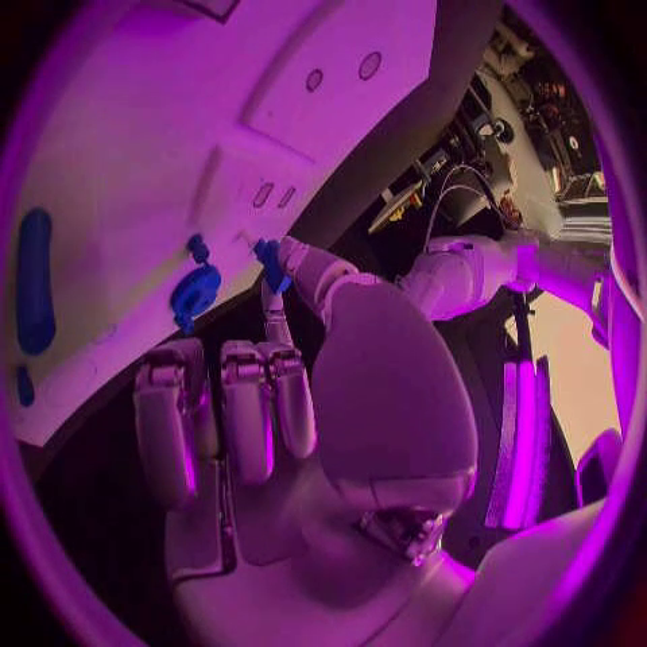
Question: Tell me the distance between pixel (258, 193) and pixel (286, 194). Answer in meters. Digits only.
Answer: 0.043

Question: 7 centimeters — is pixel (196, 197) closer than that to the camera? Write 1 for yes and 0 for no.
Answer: 0

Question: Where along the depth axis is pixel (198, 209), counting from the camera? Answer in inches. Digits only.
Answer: 4.1

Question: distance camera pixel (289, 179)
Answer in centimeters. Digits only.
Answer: 15.5

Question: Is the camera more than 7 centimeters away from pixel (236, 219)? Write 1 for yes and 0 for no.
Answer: 1

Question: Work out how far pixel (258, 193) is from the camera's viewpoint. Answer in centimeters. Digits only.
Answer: 13.7

